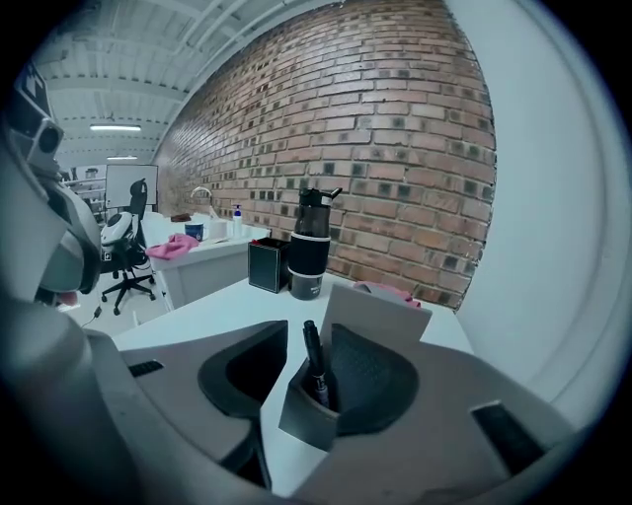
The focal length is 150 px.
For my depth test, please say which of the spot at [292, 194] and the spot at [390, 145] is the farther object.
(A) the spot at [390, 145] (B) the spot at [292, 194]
(B) the spot at [292, 194]
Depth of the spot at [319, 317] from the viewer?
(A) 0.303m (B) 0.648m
(A) 0.303m
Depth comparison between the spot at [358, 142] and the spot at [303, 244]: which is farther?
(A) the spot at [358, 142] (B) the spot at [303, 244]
(A) the spot at [358, 142]
